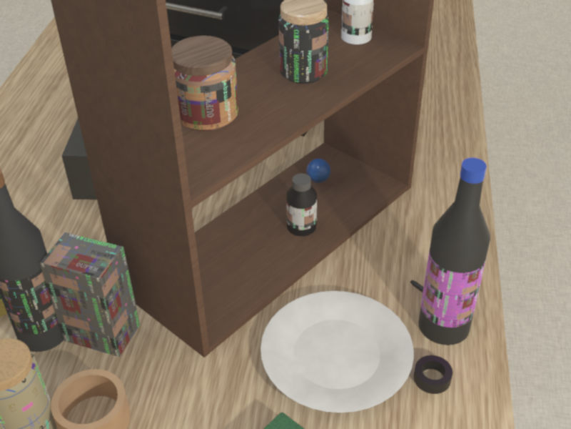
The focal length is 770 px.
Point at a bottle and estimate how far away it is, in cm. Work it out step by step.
Location: (301, 206)
Endpoints: (286, 205), (316, 205)
Span in pixels = 316 − 286 = 30 px
Physical span ≈ 4.9 cm
Distance = focal length × physical span / span in pixels = 770 × 4.9 / 30 = 125.8 cm
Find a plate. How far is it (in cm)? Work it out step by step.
Location: (337, 351)
Endpoints: (261, 351), (412, 351)
Span in pixels = 412 − 261 = 151 px
Physical span ≈ 21.5 cm
Distance = focal length × physical span / span in pixels = 770 × 21.5 / 151 = 109.6 cm
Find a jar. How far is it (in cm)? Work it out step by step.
Location: (303, 40)
Endpoints: (279, 41), (327, 41)
Span in pixels = 327 − 279 = 48 px
Physical span ≈ 6.8 cm
Distance = focal length × physical span / span in pixels = 770 × 6.8 / 48 = 109.1 cm
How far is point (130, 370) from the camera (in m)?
1.089
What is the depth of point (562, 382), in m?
1.926
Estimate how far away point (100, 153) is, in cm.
99.7
